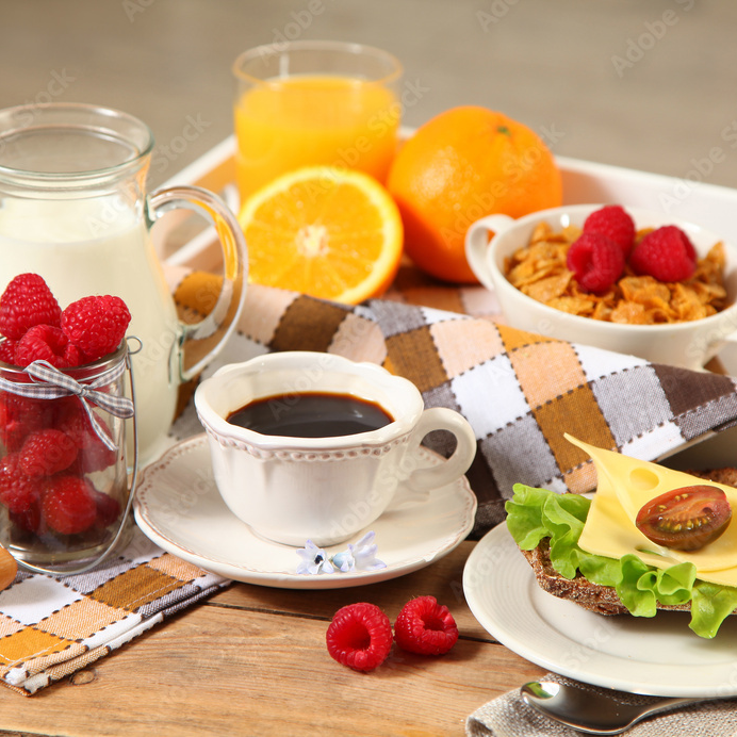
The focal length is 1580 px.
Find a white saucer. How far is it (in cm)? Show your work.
Position in the image: (266, 562)
Edges: (135, 511), (461, 540)
Apparent span = √((461 − 135)² + (540 − 511)²) = 327 px
Actual span ≈ 14.9 cm
Distance = focal length × actual span ÷ apparent span = 1580 × 14.9 ÷ 327 = 72.0 cm
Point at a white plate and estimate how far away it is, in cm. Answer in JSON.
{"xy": [667, 632], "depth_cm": 67.4}
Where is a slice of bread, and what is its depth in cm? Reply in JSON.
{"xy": [613, 602], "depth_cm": 66.9}
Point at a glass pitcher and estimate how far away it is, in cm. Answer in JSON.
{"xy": [86, 241], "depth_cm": 74.3}
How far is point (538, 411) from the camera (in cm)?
77.5
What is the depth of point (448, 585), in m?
0.72
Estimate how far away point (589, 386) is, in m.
0.77
